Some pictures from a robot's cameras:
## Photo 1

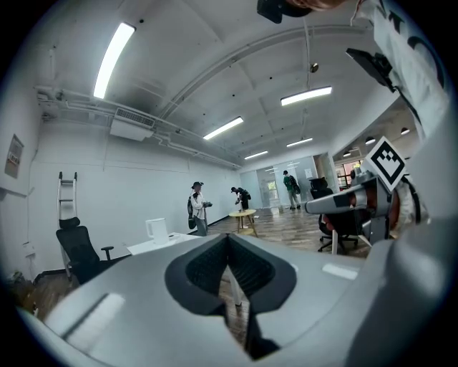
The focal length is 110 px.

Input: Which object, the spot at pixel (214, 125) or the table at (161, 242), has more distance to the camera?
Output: the spot at pixel (214, 125)
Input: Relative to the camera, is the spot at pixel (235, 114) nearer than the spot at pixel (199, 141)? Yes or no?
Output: yes
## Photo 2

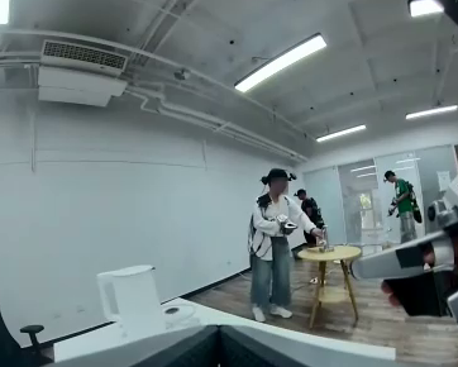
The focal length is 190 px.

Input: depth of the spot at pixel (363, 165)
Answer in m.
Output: about 4.32m
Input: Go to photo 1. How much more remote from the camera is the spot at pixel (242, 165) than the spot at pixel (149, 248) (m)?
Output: about 5.28m
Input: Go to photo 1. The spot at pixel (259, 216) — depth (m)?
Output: about 3.93m
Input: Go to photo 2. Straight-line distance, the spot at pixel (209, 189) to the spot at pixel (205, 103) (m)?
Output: about 1.41m
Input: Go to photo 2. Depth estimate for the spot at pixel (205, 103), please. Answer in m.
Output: about 3.14m
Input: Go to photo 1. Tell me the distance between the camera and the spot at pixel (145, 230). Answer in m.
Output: about 1.99m
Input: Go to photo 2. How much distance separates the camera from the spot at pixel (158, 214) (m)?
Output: about 2.40m
